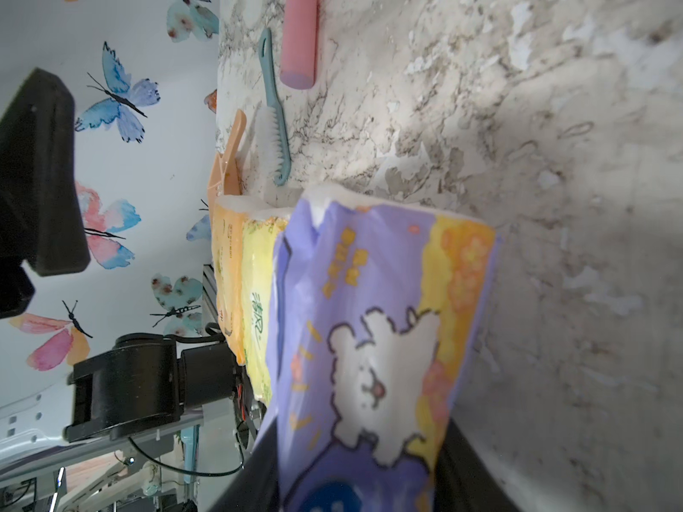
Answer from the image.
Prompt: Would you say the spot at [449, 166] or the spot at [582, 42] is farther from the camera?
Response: The spot at [449, 166]

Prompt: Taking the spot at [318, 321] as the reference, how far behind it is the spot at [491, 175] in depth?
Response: Approximately 1.8 in

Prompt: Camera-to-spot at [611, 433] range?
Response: Approximately 3.1 in

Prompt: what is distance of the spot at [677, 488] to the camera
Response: Approximately 2.7 in

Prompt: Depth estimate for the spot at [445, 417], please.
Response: Approximately 2.5 in

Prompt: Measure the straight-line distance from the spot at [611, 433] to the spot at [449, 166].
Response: Approximately 3.9 in

